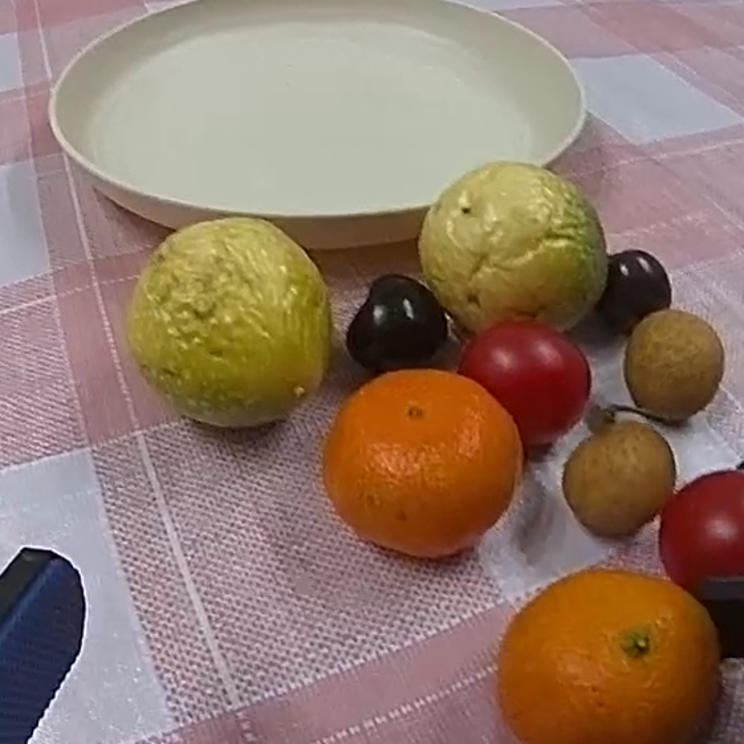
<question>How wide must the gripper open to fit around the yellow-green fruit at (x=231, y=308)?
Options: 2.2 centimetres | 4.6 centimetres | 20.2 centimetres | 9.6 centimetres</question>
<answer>4.6 centimetres</answer>
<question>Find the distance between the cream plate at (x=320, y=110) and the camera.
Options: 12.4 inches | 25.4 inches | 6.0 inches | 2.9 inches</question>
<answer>12.4 inches</answer>
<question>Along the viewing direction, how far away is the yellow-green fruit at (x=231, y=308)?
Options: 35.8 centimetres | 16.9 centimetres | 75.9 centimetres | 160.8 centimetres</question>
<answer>16.9 centimetres</answer>
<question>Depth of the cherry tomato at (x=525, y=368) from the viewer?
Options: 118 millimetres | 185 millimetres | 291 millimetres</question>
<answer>185 millimetres</answer>
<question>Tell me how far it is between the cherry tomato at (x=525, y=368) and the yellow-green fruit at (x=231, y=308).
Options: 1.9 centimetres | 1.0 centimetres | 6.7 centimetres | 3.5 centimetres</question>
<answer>6.7 centimetres</answer>
